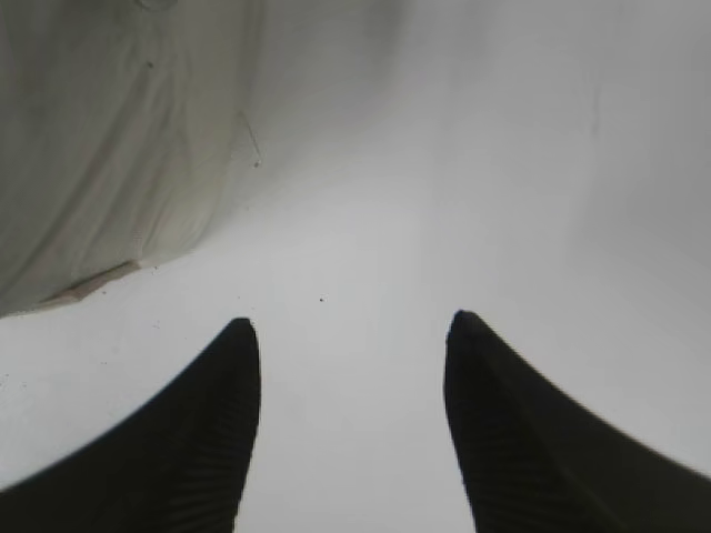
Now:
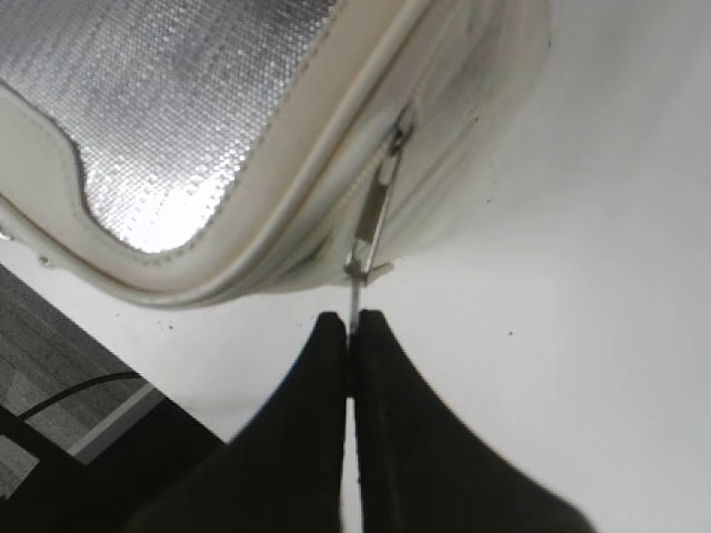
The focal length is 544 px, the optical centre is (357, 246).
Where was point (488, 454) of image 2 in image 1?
on the gripper
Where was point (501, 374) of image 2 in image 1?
[315, 352]
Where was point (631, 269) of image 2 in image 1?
[401, 204]
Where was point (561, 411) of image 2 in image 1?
[382, 370]
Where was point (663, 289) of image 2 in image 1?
[436, 216]
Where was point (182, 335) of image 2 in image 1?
out of view
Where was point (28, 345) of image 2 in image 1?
out of view
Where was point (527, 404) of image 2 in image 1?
[349, 375]
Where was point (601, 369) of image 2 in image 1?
[405, 315]
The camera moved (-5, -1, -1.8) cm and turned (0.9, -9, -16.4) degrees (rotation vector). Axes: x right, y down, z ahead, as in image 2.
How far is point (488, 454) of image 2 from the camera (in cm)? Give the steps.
Same point in image 1: it moves with the camera, so can't triangulate
Estimated depth ≈ 7.0 cm
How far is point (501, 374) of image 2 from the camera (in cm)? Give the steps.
Same point in image 1: (315, 352)
Lens distortion: small
With the camera's turn undone = (315, 352) rotated by (-0.9, 9, 16.4) degrees = (370, 356)
Disparity in x = 370 − 501 = -131 px
Pixels from centre = 370 − 357 = 13 px
Depth = (focal length × move right − pixels from centre × move ahead) ÷ disparity = (544 × (-5) − 13 × (-1.8)) ÷ (-131) = (-2720 − (-23.4)) ÷ (-131) = -2696.6 ÷ (-131) = 20.6 cm
